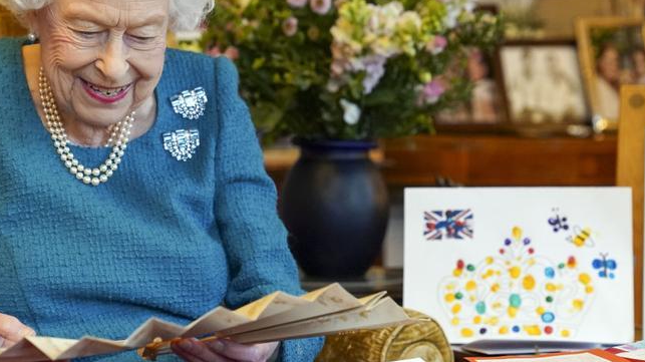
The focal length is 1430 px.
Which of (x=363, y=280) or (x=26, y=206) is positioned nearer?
(x=26, y=206)

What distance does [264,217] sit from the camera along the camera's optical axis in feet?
6.51

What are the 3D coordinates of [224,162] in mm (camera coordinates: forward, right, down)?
(1991, -137, -25)

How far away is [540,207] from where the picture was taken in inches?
83.6

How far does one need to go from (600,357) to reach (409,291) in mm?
451

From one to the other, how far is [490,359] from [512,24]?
9.60 feet

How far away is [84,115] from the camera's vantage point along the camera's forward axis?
1.87m

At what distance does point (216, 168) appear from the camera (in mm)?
1995

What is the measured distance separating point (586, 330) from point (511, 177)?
1970 millimetres

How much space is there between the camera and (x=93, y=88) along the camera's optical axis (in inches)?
72.7

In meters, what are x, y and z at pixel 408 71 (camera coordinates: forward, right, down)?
(2.61, 0.16, -0.20)

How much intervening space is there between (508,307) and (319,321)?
0.71 metres

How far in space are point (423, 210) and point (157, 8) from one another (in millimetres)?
524

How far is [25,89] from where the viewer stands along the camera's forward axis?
6.36 feet

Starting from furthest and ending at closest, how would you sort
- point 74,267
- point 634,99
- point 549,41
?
point 549,41, point 634,99, point 74,267

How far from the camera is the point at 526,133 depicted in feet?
13.7

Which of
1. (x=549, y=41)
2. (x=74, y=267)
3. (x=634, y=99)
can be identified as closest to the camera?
(x=74, y=267)

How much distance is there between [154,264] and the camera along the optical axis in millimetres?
1894

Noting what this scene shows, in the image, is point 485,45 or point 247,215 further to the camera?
point 485,45

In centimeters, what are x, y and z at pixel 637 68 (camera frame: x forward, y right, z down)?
(439, 97, -35)

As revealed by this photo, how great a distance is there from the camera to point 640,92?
242 centimetres

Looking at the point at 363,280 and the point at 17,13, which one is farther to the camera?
the point at 363,280

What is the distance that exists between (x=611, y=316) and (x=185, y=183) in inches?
25.7
